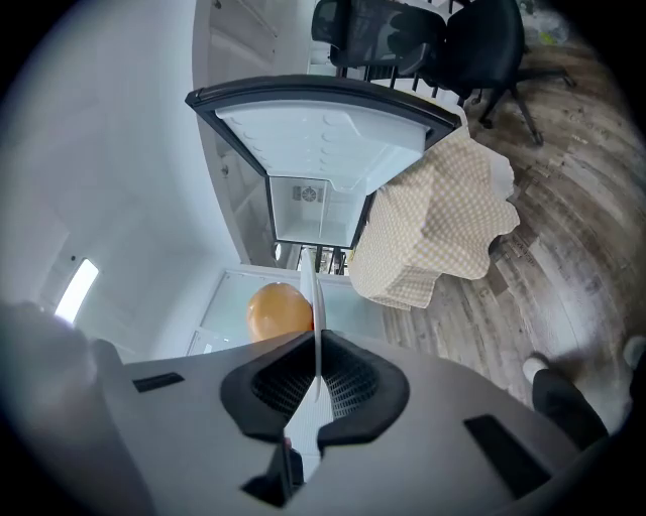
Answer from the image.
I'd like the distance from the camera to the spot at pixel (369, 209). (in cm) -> Approx. 70.6 cm
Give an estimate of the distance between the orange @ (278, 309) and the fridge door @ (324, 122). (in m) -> Approx. 0.324 m
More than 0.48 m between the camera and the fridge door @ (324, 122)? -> No
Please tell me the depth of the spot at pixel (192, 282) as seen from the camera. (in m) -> Approx. 1.961 m
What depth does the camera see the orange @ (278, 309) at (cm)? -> Approx. 11.7 cm
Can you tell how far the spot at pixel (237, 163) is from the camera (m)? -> Approx. 2.873 m
